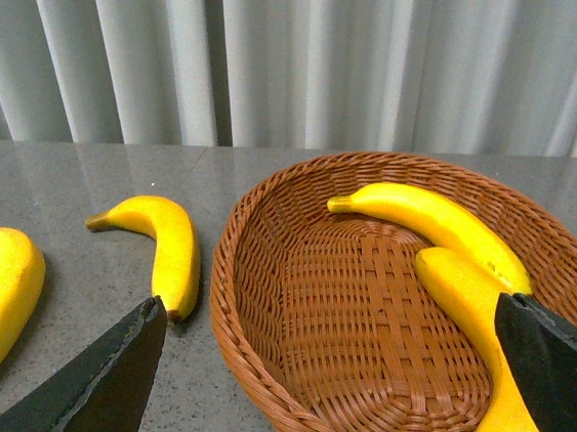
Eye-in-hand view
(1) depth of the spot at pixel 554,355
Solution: The spot at pixel 554,355 sits about 81 mm away.
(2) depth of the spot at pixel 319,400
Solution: The spot at pixel 319,400 sits about 240 mm away.
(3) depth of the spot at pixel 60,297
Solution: The spot at pixel 60,297 sits about 330 mm away.
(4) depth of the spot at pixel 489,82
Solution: The spot at pixel 489,82 sits about 582 mm away.
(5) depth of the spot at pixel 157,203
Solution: The spot at pixel 157,203 sits about 392 mm away.
